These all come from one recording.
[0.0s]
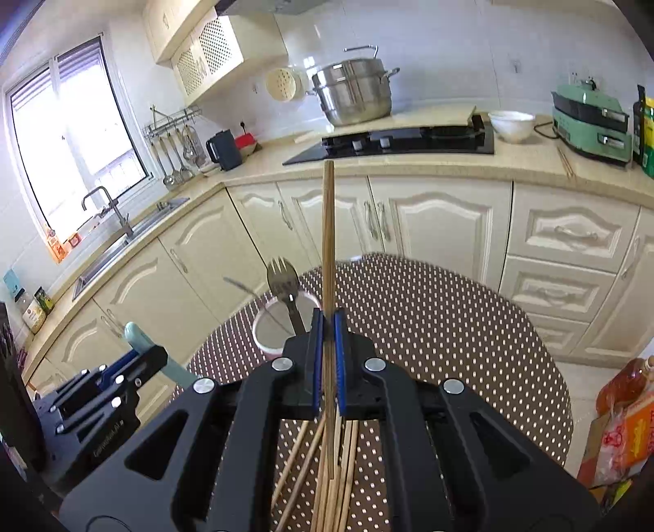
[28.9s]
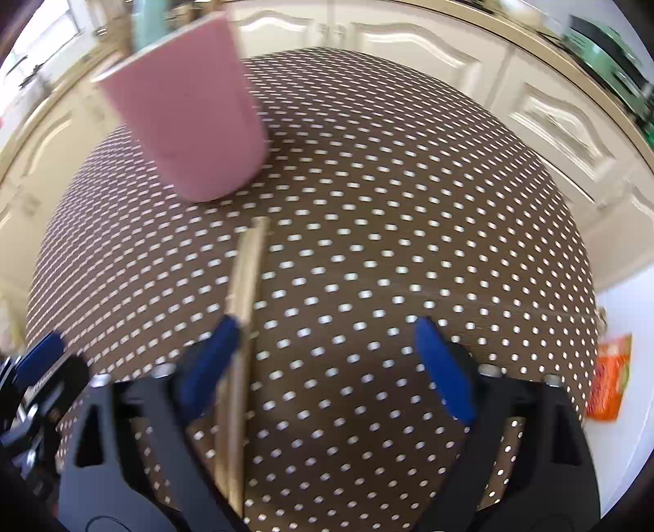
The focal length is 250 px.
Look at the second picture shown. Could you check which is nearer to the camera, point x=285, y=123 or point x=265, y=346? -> Point x=265, y=346
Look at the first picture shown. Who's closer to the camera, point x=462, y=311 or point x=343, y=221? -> Point x=462, y=311
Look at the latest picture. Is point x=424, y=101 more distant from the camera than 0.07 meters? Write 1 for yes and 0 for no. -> 1
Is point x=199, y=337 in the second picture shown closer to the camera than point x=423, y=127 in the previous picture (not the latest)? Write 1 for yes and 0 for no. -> 1
